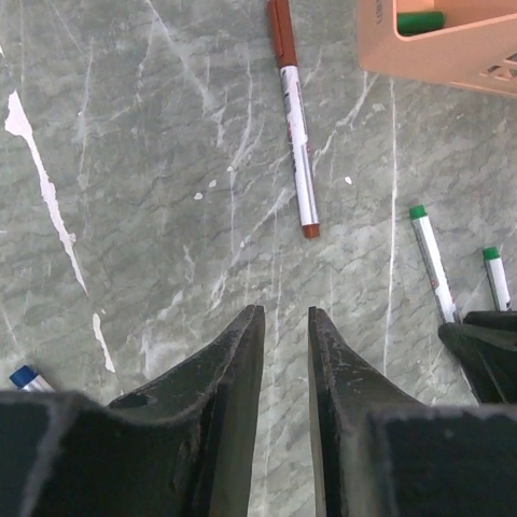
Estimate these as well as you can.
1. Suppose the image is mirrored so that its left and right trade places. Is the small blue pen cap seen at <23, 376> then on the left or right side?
Right.
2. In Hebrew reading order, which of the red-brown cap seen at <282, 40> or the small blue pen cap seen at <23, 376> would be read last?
The small blue pen cap.
